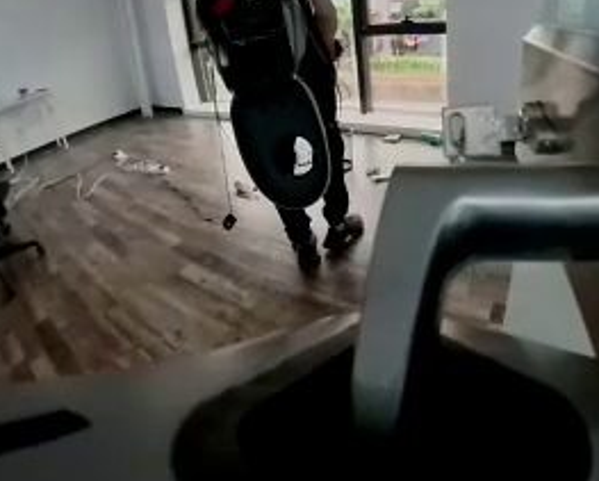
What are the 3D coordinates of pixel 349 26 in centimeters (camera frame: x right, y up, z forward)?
(37.5, 186.2, 261.5)

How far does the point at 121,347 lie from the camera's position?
1428 millimetres

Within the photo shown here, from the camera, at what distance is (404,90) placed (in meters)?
2.71

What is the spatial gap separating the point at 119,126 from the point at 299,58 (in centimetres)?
427.0

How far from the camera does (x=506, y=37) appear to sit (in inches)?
69.90

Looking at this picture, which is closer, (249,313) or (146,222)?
(249,313)

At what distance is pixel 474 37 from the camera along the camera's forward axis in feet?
6.28

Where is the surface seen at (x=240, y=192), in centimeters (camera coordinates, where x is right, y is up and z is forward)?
(-40.5, 31.2, 237.0)

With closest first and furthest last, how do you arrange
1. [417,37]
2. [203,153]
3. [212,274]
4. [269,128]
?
[269,128] → [212,274] → [417,37] → [203,153]

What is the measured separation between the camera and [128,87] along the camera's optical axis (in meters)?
4.59

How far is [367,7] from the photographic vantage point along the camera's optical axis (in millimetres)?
2393

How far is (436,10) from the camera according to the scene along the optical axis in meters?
2.06

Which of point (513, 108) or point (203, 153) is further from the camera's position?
point (203, 153)

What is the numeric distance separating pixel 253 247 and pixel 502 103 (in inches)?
78.61

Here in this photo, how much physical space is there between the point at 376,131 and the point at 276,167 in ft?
6.19

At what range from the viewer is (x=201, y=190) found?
249.2 centimetres

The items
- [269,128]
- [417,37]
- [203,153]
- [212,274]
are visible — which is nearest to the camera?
[269,128]

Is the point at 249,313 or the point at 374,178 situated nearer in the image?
the point at 249,313

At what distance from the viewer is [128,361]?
1358 millimetres

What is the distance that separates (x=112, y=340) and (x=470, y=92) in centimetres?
264.8

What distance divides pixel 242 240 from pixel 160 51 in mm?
3610

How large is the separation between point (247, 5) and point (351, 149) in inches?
72.45

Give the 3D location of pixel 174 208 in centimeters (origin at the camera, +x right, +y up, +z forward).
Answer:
(-83.5, 18.8, 233.3)
